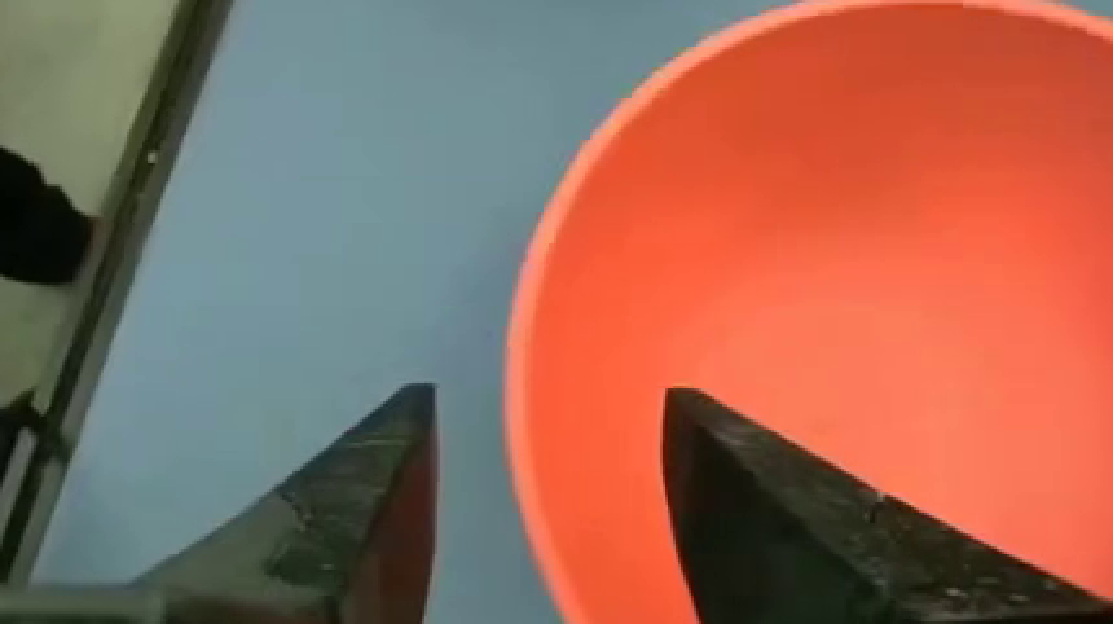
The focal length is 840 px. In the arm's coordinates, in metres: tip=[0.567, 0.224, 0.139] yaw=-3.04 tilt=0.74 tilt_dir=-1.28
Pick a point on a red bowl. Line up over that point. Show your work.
Red bowl: at (881, 301)
Spot straight below the gripper: (566, 466)
Gap right in the picture ≈ 0.078 m
Gap up in the picture ≈ 0.048 m
Picture right, in the arm's axes = (cos(yaw), sin(yaw)) = (cos(-3.04), sin(-3.04)) = (-0.995, -0.101)
Picture up, in the arm's axes = (-sin(yaw), cos(yaw)) = (0.101, -0.995)
Move = gap right × picture right + gap up × picture up = 0.078 × (-0.995, -0.101) + 0.048 × (0.101, -0.995) = (-0.073, -0.056) m
Goal = tip + move = (0.567, 0.224) + (-0.073, -0.056) = (0.494, 0.168) m
Distance to move = √((-0.073)² + (-0.056)²) = 0.092 m
Lined up already (within 0.02 m)? 0.092 ≥ 0.02, so no
